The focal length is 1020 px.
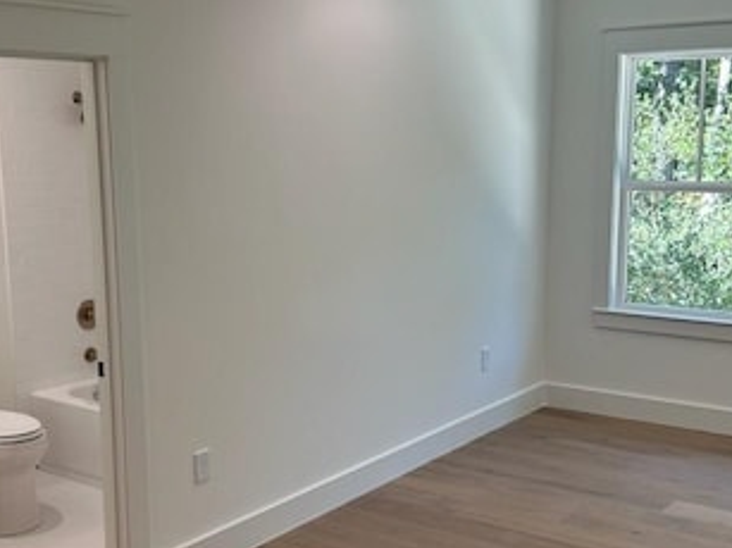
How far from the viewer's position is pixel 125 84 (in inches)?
134

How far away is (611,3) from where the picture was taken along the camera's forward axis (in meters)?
5.77

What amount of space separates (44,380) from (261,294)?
1682mm

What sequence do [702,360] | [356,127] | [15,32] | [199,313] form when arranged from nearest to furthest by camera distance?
[15,32]
[199,313]
[356,127]
[702,360]

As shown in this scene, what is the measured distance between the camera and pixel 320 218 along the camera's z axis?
14.3 feet

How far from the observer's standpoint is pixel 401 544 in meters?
4.18

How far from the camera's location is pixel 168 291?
3.66 meters

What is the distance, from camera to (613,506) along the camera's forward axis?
4.62m

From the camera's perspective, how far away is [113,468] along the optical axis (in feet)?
11.7

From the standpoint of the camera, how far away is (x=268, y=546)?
13.6ft

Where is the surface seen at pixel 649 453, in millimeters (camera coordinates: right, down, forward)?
(1470, 938, 5358)

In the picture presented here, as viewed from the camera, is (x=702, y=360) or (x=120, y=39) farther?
(x=702, y=360)

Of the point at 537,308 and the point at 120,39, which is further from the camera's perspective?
the point at 537,308

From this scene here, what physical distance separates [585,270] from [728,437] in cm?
122

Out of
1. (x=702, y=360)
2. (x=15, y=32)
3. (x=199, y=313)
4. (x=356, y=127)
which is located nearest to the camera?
(x=15, y=32)

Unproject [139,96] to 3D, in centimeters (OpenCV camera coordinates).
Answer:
(-78, -61, 348)

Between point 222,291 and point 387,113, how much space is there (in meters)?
1.29

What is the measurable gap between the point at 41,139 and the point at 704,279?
3.64m

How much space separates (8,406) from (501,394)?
2692mm

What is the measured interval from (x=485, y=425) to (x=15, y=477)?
8.40 feet

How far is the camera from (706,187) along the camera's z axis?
222 inches

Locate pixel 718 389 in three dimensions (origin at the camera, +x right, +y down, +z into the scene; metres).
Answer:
(1.94, 0.64, 5.71)
